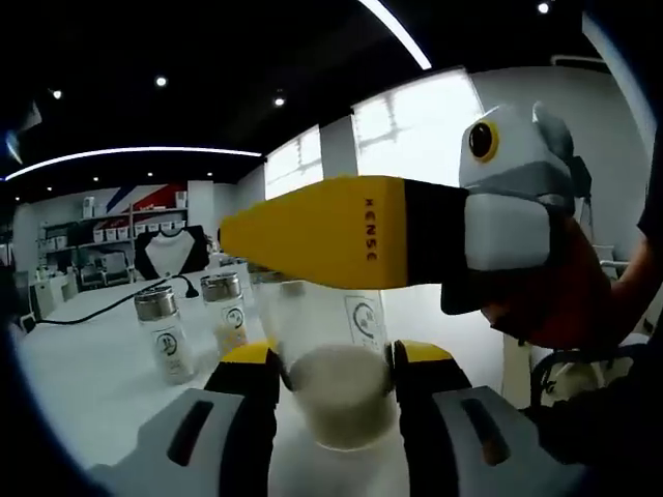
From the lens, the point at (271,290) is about 3 inches away.
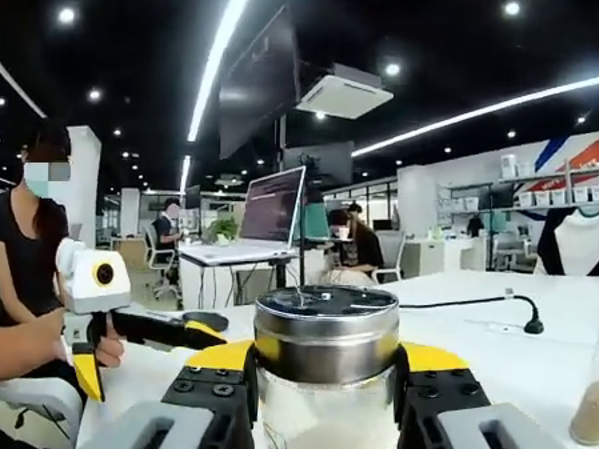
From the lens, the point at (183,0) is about 72 inches away.
